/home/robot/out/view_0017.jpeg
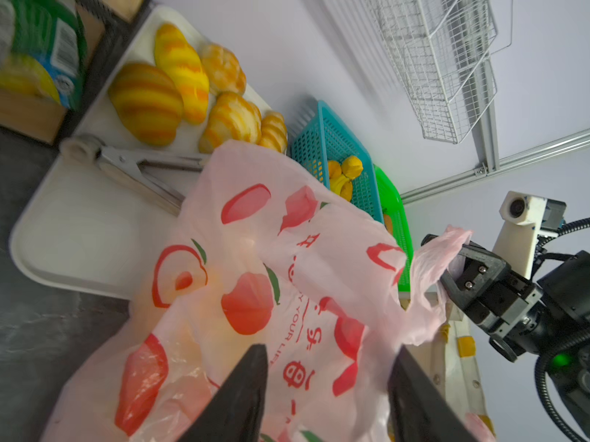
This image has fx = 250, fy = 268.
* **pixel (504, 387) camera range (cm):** 60.3
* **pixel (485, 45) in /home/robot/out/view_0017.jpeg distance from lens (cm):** 39.2
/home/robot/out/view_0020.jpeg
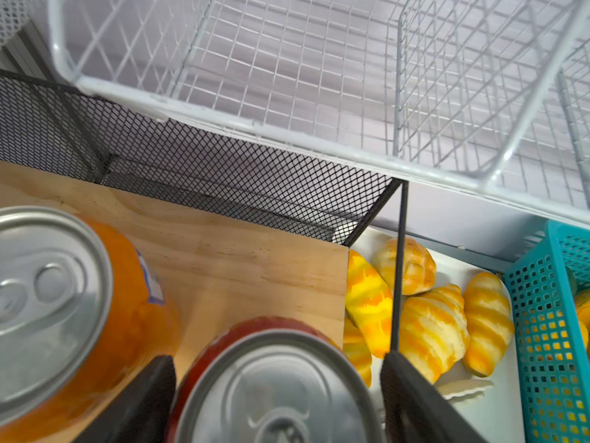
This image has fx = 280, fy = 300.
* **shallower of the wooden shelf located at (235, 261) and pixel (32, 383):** pixel (32, 383)
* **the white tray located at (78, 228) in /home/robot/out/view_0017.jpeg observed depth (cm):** 24.5
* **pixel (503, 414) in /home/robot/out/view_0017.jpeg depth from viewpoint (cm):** 59.0
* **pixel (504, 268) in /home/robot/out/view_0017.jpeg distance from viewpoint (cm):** 23.8
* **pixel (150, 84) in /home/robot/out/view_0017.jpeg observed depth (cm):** 28.4
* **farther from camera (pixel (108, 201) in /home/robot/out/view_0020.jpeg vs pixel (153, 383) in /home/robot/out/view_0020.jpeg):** pixel (108, 201) in /home/robot/out/view_0020.jpeg
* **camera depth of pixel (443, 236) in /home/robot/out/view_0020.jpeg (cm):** 44.4
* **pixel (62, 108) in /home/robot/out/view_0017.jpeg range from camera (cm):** 24.4
